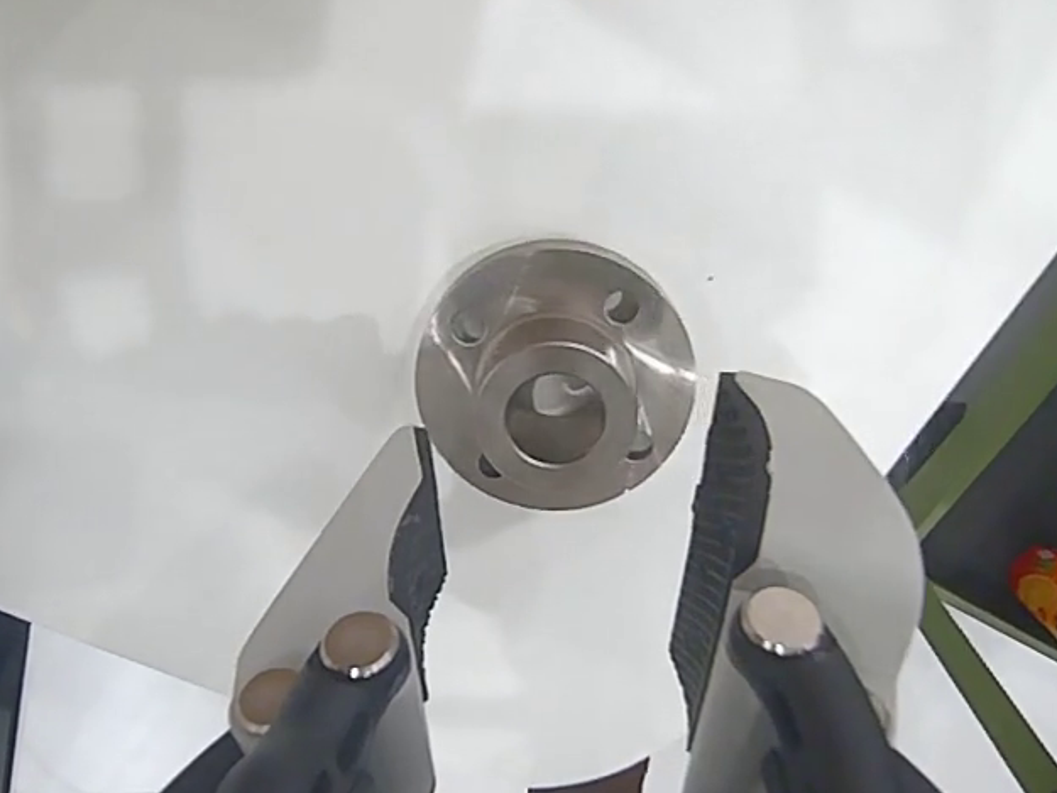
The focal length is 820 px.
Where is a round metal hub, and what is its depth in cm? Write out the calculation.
Location: (552, 369)
Endpoints: (416, 374), (695, 374)
Size in the image = 695 − 416 = 279 px
Physical size ≈ 5.4 cm
Depth = focal length × physical size / size in the image = 820 × 5.4 / 279 = 15.9 cm
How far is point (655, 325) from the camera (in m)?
0.15
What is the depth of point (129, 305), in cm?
16.1
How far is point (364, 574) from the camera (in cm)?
9.7
